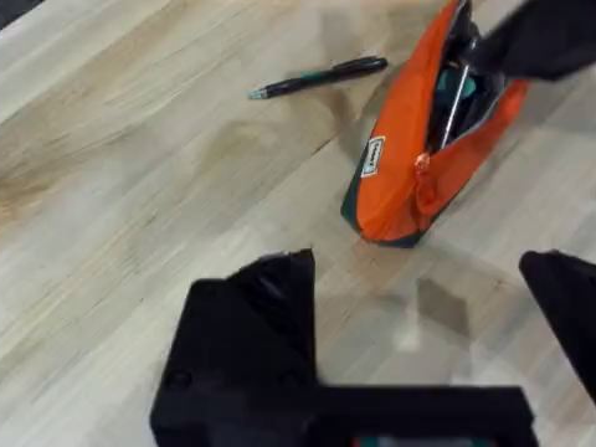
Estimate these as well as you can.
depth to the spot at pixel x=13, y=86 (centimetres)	46
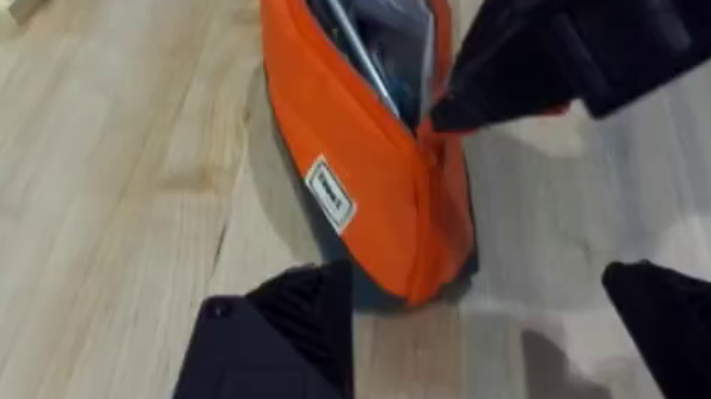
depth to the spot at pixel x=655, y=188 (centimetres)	35
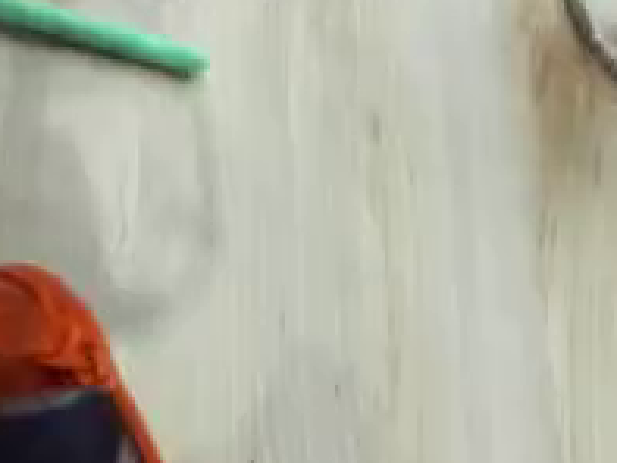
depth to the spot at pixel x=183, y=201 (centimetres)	42
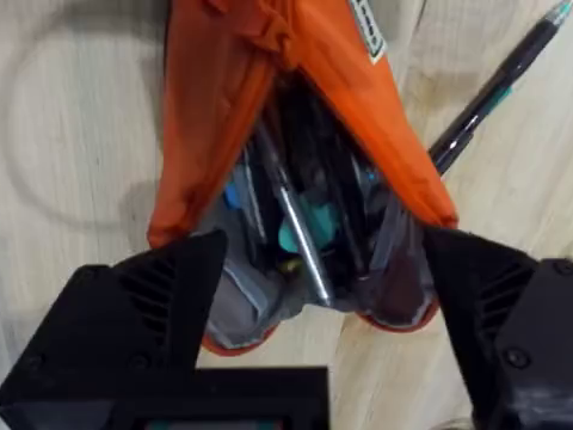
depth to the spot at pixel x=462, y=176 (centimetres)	29
